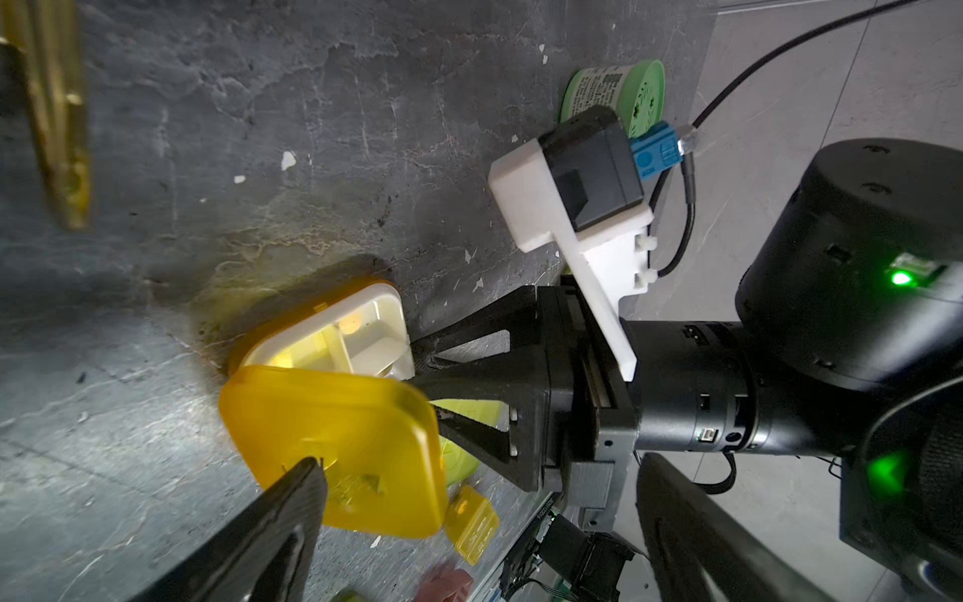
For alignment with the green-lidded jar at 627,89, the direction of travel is right.
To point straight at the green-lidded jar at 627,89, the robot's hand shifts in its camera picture up.
